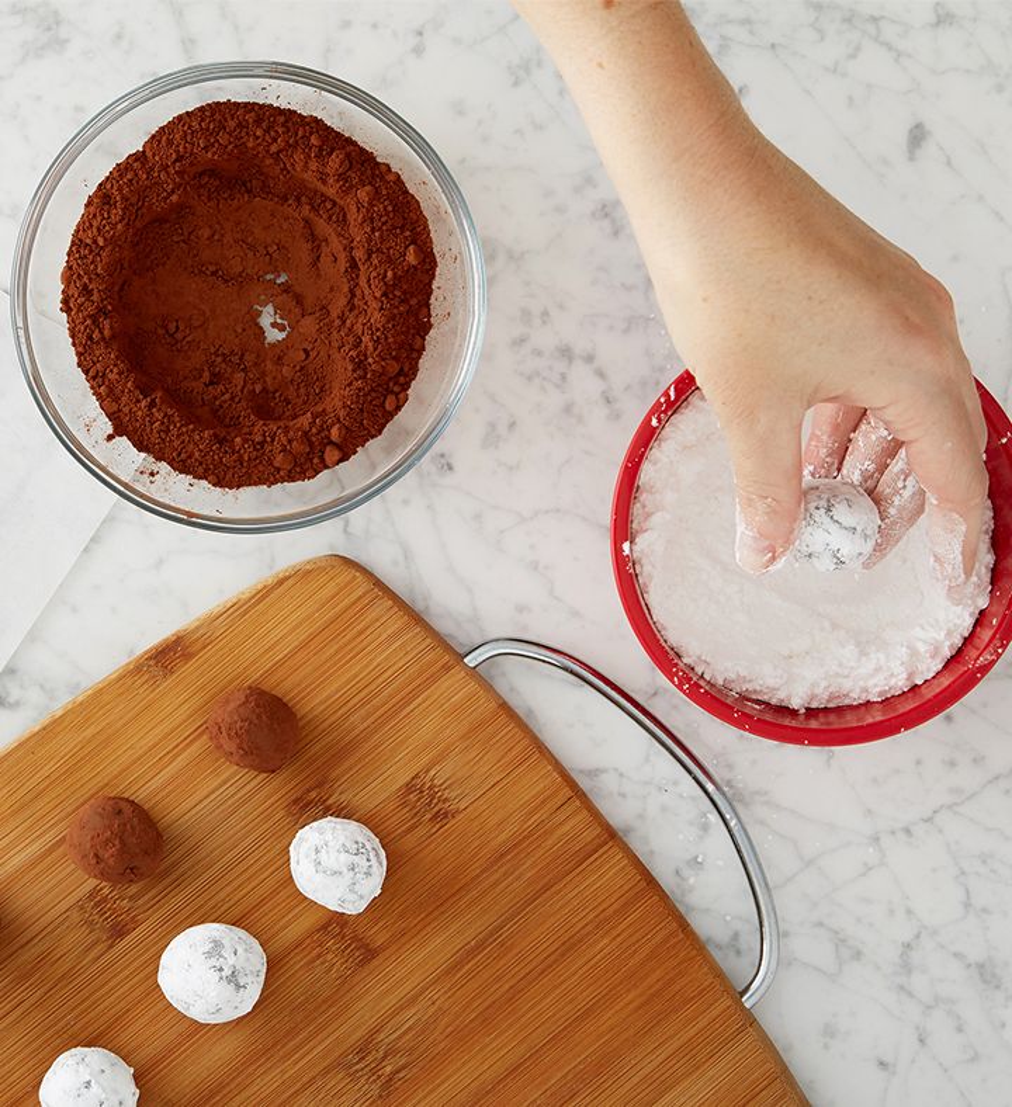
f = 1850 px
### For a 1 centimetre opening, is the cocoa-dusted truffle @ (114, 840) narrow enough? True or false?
false

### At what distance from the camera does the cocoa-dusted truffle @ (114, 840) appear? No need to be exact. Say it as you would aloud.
fifty-six centimetres

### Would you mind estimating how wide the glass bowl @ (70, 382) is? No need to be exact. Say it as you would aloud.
fifteen centimetres

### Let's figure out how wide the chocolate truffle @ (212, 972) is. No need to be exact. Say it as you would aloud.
three centimetres

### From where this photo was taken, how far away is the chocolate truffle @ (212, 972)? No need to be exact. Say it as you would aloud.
fifty-six centimetres

